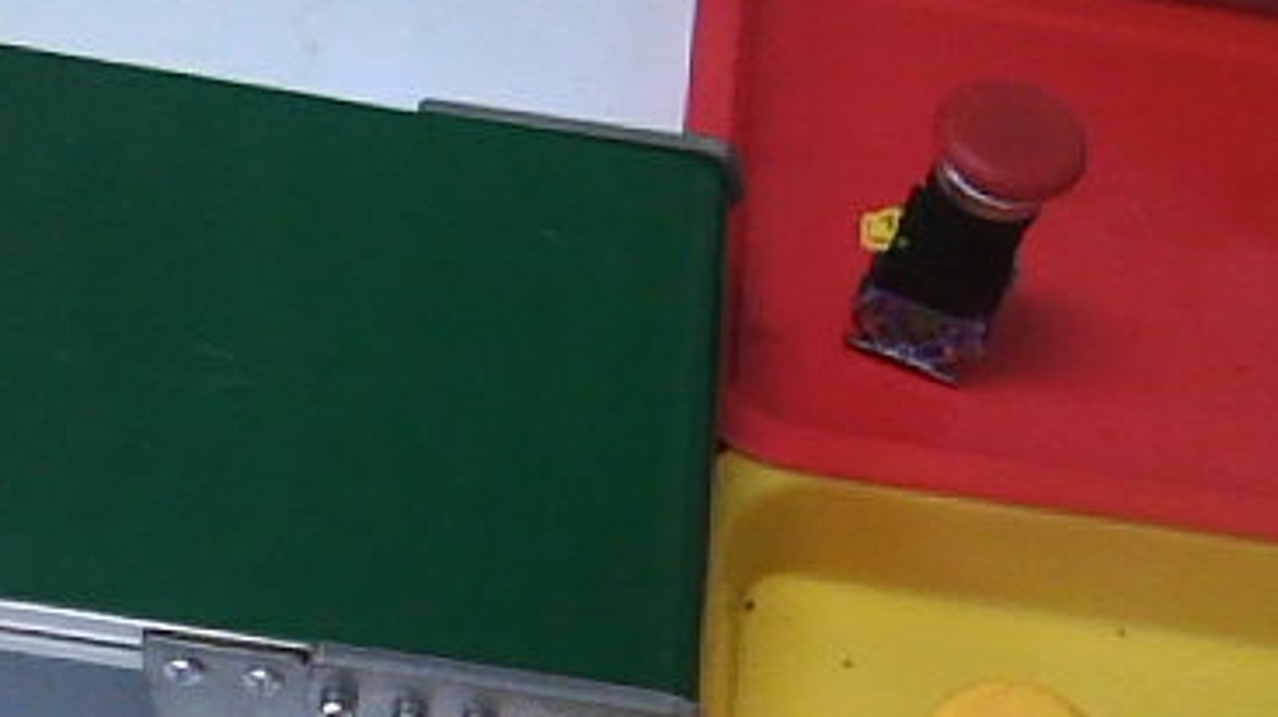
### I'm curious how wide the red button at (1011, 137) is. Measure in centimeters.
3.5

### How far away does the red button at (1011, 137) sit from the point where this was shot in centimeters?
41.4

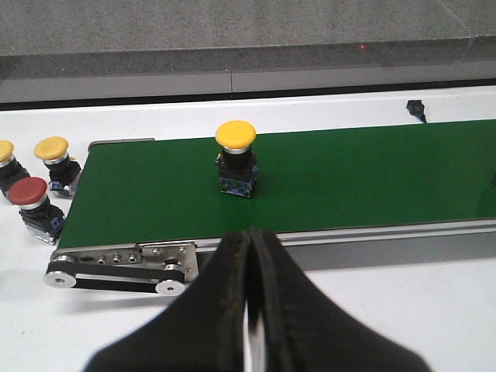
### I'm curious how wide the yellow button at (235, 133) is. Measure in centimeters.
3.6

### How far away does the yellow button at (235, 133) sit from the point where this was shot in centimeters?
35.4

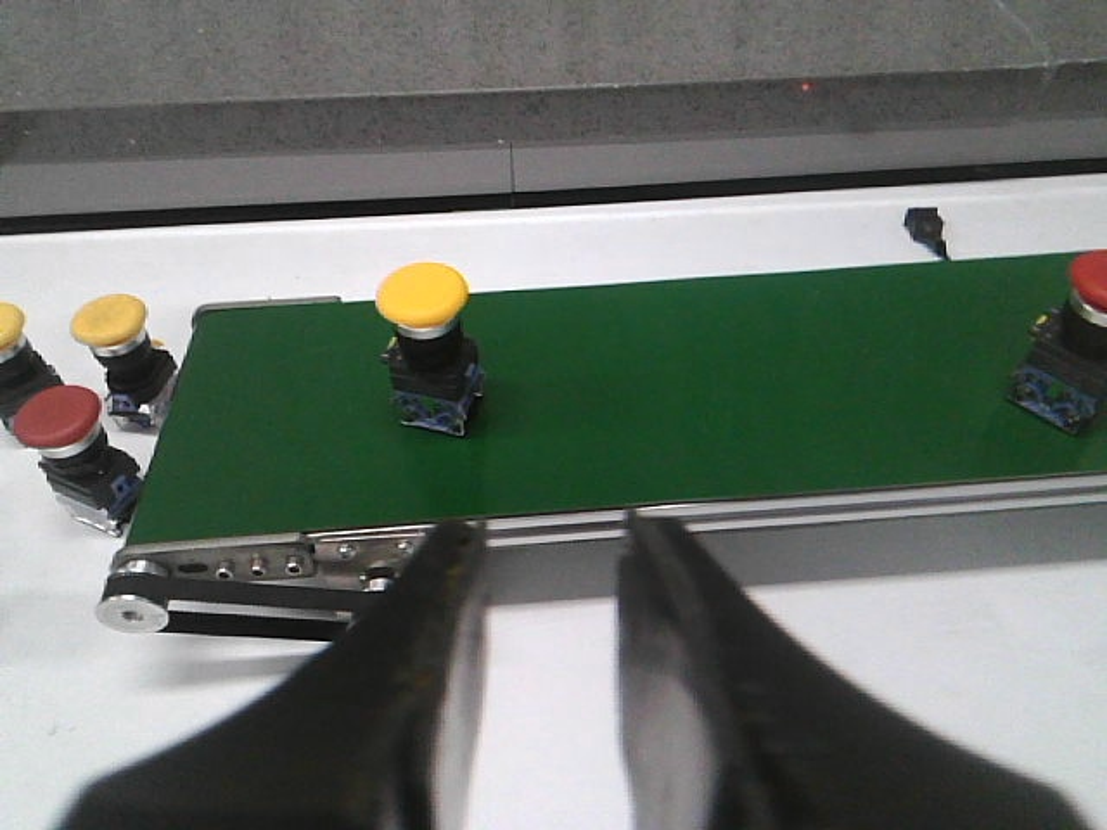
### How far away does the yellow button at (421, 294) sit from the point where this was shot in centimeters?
35.1

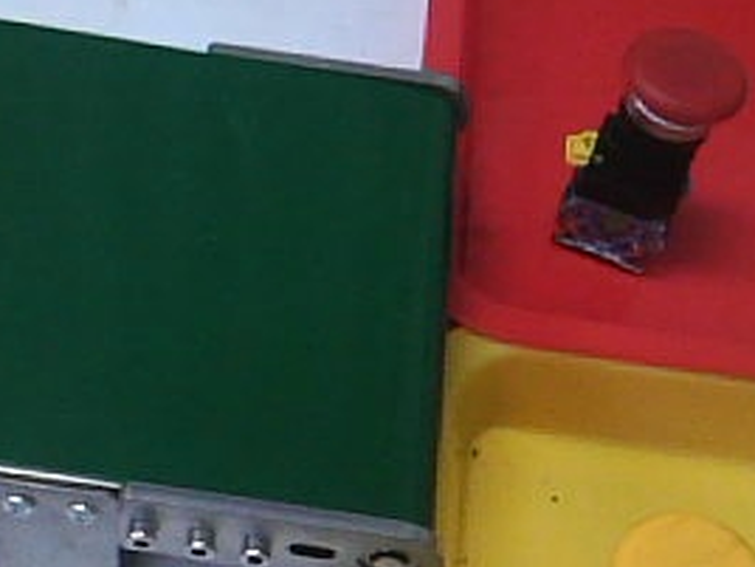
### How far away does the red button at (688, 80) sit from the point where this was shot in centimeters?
41.4

